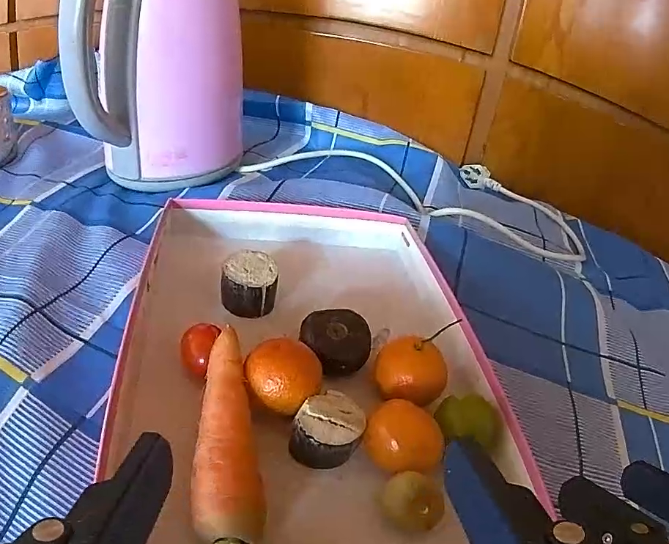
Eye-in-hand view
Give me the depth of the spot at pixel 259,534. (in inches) 5.8 inches
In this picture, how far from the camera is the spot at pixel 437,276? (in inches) 11.7 inches
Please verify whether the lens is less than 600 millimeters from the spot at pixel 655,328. yes
